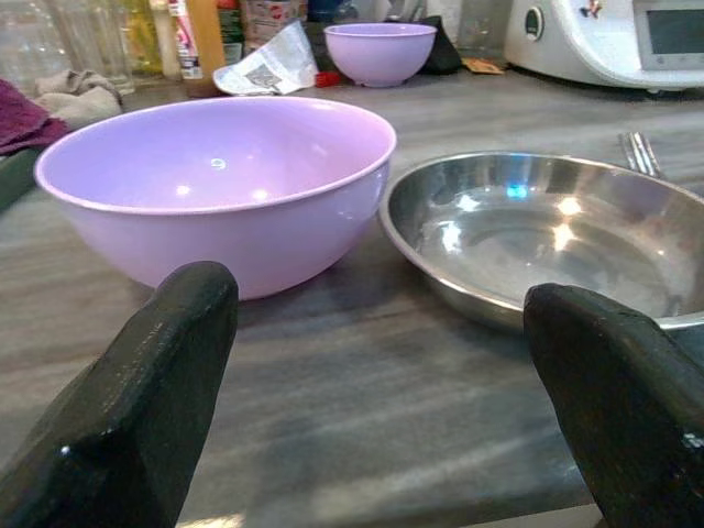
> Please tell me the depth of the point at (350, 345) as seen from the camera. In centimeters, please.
17.5 cm.
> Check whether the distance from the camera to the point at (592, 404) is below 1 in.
No.
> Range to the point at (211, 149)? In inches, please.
9.6 in.
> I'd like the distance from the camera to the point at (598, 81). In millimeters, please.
502 mm.
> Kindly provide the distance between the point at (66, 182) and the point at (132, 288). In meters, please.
0.058 m.
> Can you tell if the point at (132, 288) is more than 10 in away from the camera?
No.
